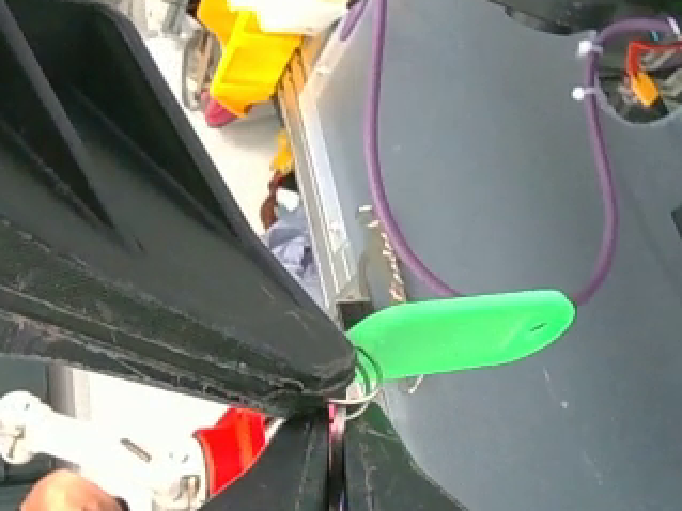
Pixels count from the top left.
In this image, the depth of pixel x=505, y=268 is roughly 60.7 cm.
Along the camera's viewing axis, pixel x=674, y=392 is 46.3 cm out.
Pixel x=148, y=208 is at a depth of 13.3 cm.
The nearer to the camera, of pixel x=533, y=458 and pixel x=373, y=336, is pixel x=373, y=336.
The distance from the camera to pixel x=261, y=180 is 277.4 cm.
